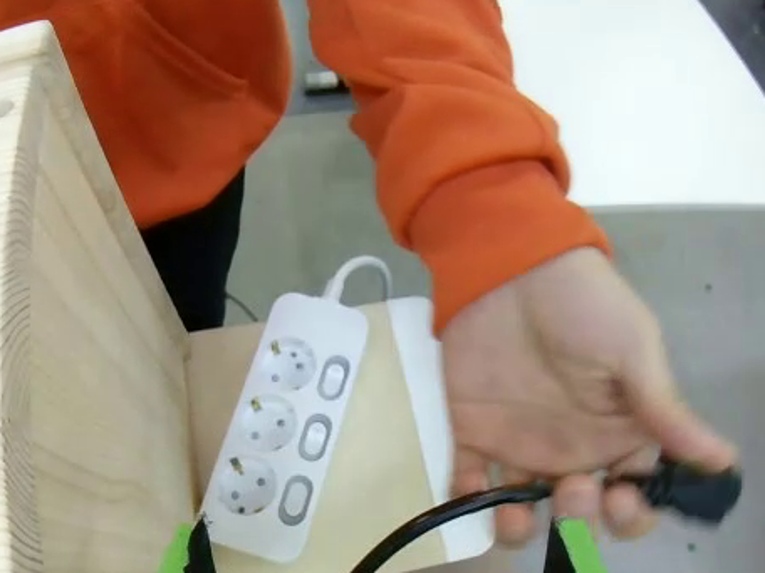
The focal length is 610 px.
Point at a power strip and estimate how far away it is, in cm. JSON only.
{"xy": [267, 481], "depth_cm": 37.3}
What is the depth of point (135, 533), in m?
0.226
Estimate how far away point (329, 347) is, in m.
0.408
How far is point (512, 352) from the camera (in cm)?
23.7
